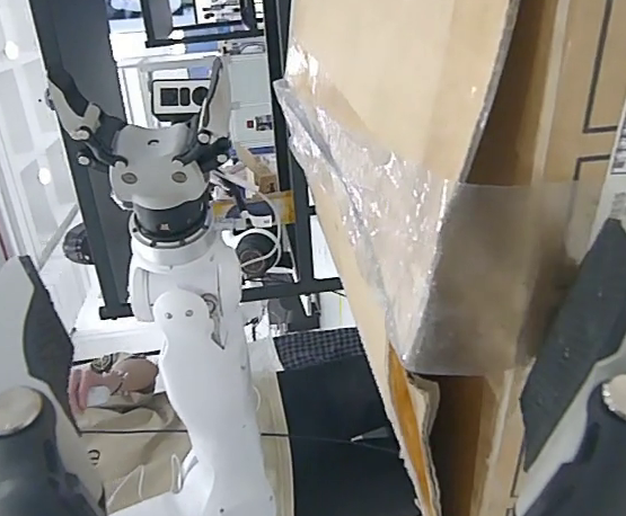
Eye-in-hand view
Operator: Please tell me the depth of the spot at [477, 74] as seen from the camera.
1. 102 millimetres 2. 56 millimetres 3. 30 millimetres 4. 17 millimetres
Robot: 1
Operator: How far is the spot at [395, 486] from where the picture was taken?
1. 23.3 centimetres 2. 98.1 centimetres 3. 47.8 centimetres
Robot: 2
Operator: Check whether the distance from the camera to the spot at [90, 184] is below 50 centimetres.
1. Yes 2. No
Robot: 2
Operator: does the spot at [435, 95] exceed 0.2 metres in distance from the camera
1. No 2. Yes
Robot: 1
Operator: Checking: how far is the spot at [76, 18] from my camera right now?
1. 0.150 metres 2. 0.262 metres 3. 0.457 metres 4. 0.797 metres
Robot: 4
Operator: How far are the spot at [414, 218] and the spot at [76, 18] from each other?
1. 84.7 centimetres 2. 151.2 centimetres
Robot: 1
